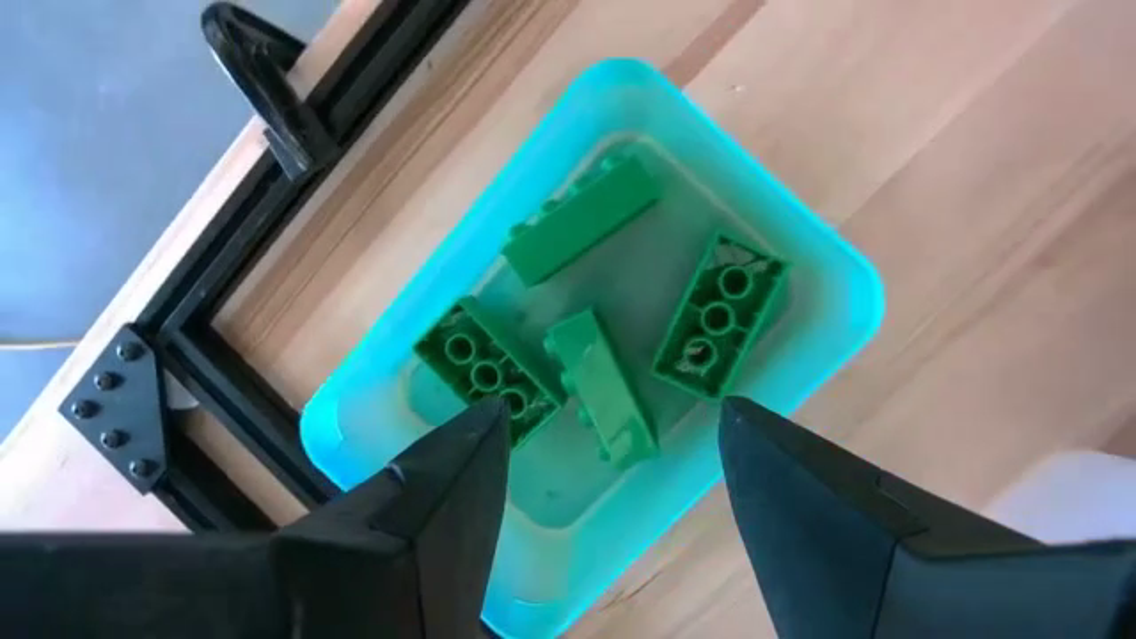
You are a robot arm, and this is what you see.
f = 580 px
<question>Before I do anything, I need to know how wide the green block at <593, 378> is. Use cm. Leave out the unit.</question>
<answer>2.1</answer>
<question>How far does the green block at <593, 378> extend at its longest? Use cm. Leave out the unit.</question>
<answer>6.7</answer>
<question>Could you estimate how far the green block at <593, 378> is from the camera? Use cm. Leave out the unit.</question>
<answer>23.9</answer>
